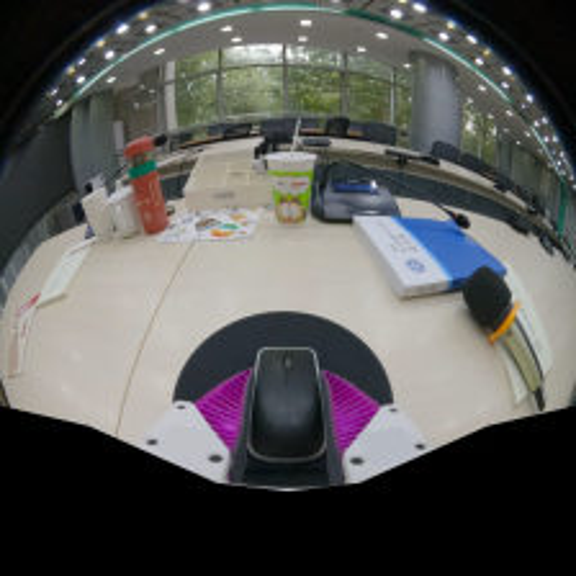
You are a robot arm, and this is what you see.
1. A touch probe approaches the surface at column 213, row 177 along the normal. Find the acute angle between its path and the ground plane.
Around 55°.
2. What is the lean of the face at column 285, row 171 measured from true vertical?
Around 1°.
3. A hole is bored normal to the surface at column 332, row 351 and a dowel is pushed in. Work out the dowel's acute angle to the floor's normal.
Around 1°.
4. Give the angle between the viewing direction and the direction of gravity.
Around 47°.
